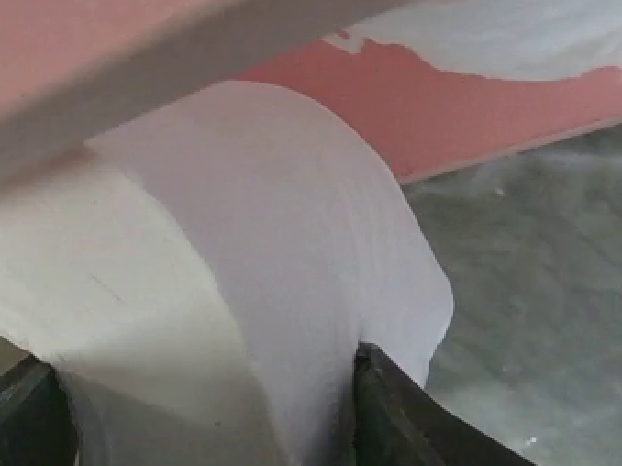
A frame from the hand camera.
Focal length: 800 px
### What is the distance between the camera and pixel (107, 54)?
62 millimetres.

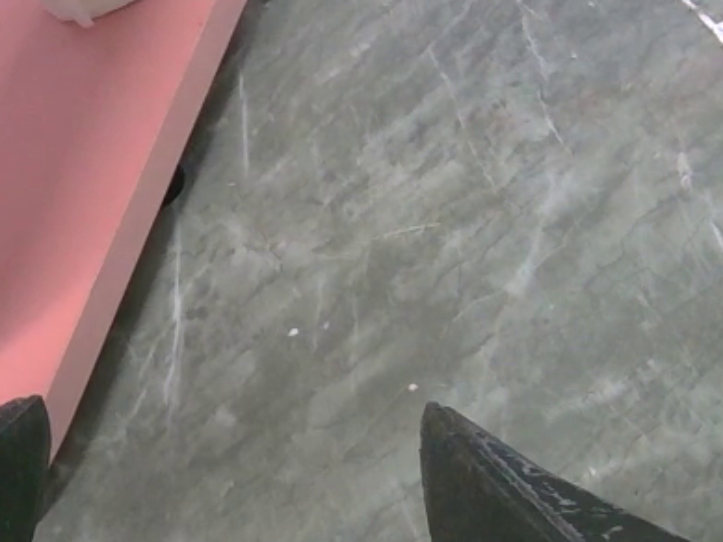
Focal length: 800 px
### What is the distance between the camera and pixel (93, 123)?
292 millimetres.

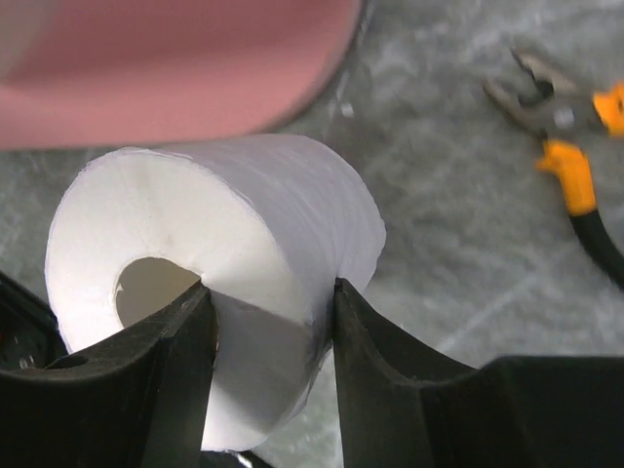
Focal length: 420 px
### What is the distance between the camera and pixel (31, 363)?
384 millimetres.

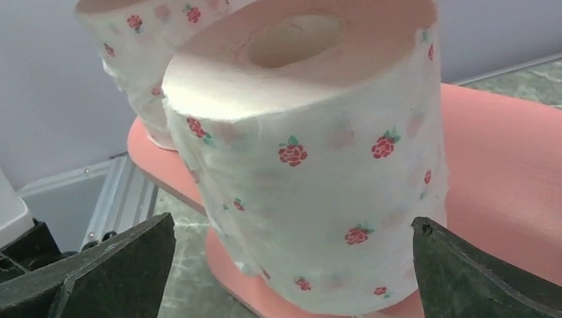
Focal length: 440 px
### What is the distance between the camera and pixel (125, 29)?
287 millimetres.

